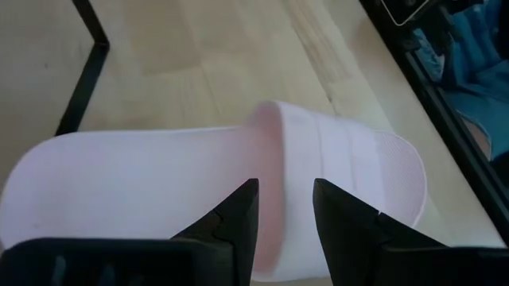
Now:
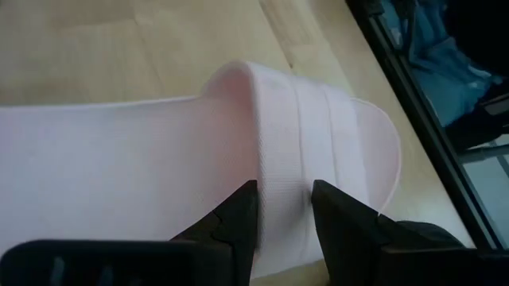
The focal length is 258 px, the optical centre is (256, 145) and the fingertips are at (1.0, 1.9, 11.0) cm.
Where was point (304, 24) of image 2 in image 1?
[343, 63]
